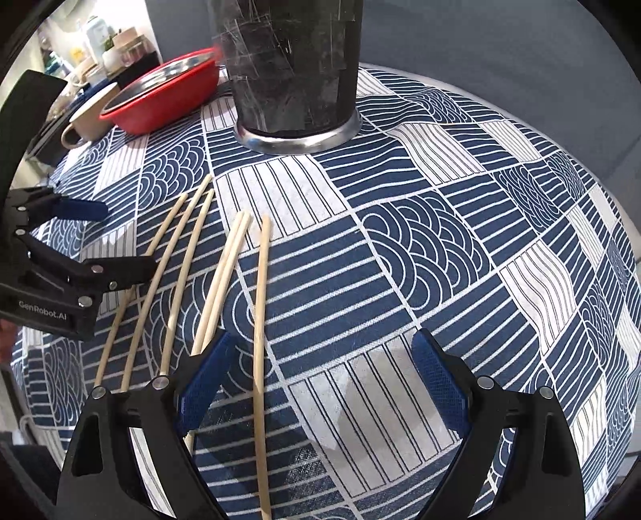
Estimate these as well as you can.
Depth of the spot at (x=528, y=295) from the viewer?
~12.2 cm.
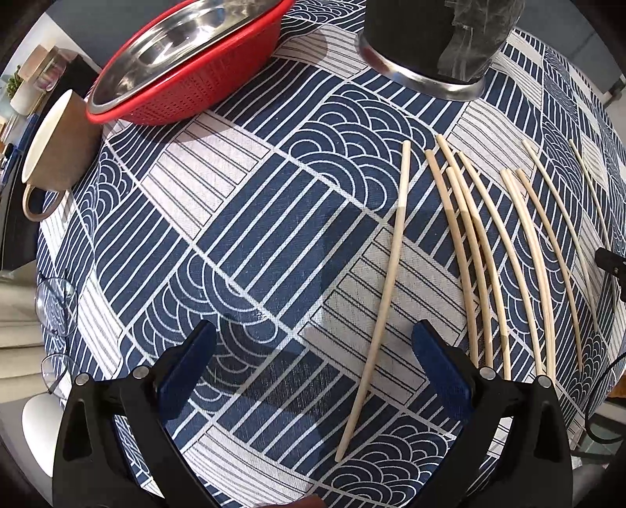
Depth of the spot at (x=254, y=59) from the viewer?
~10.9 cm.
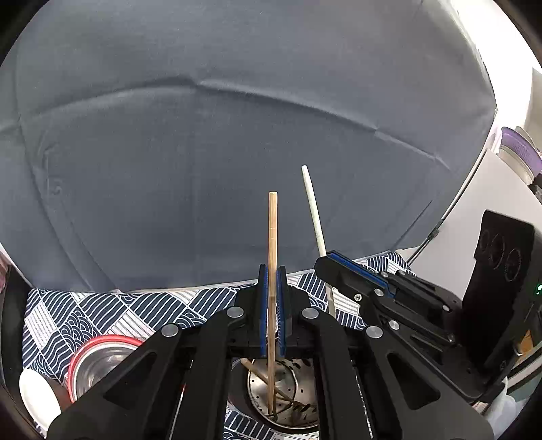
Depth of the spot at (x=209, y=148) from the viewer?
~17.3 cm.
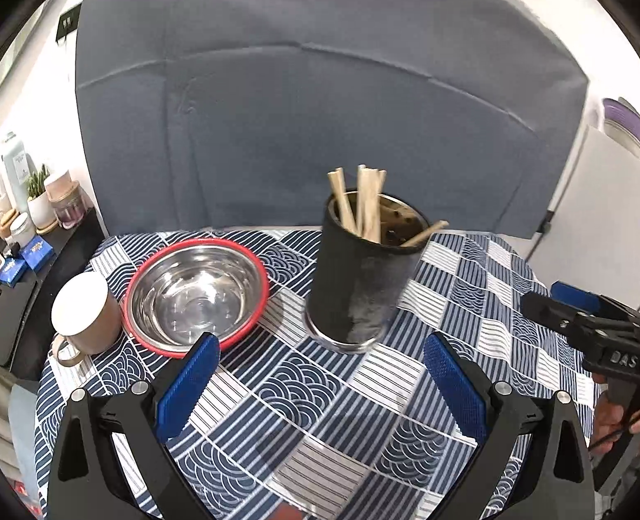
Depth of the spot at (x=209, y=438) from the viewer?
~18.9 cm.
